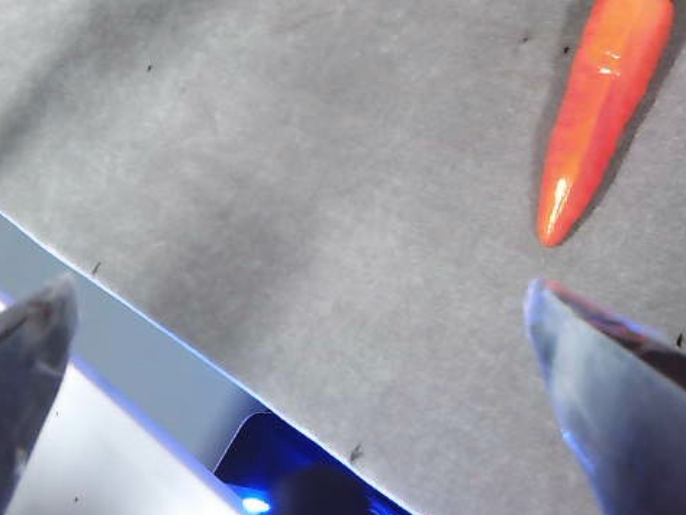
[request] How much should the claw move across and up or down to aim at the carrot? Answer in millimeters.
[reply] right by 159 millimetres and up by 23 millimetres
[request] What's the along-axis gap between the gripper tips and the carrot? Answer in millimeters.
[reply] 212 millimetres
